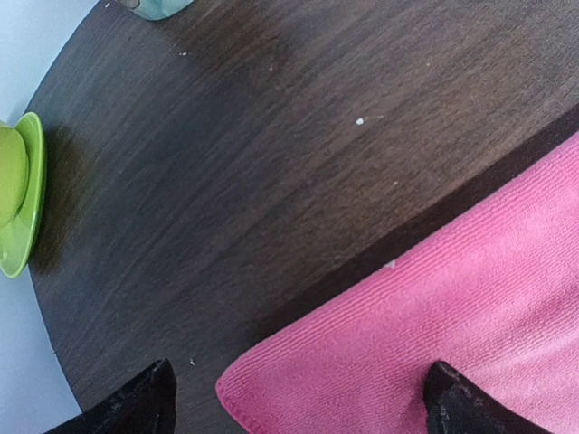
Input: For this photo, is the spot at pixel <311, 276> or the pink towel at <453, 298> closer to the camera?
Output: the pink towel at <453, 298>
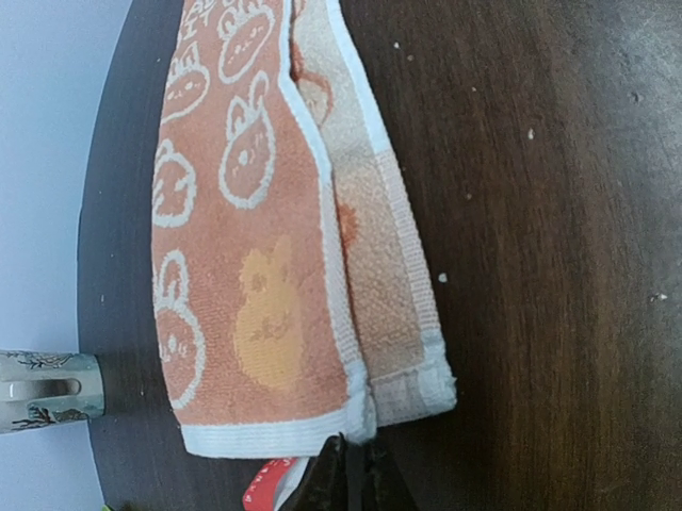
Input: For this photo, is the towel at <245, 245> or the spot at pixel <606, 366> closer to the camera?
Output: the spot at pixel <606, 366>
